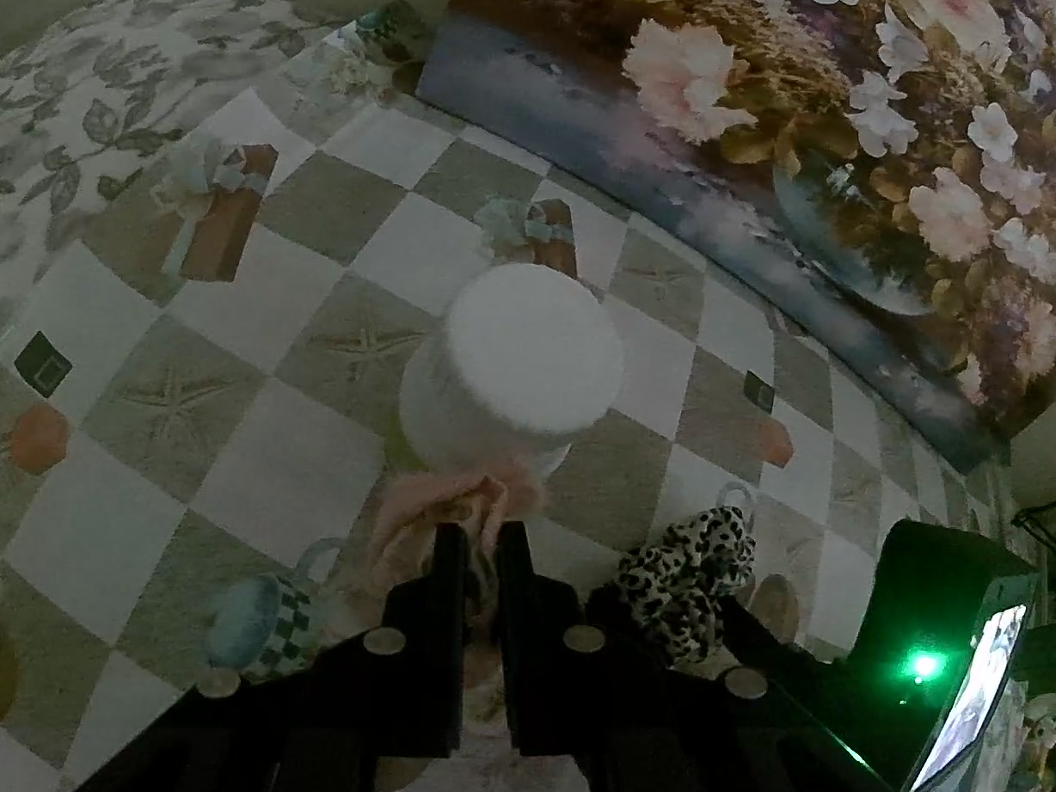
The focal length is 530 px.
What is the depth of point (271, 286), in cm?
23.6
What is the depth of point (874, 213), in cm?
25.9
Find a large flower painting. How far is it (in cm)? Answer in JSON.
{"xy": [811, 39], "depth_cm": 20.4}
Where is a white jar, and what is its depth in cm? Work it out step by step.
Pixel: (519, 369)
Endpoints: (440, 327), (582, 433)
Size in the image = √((582 - 440)² + (433 - 327)²) = 177 px
Actual size ≈ 4.4 cm
Distance = focal length × actual size / size in the image = 530 × 4.4 / 177 = 13.2 cm
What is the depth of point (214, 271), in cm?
22.8
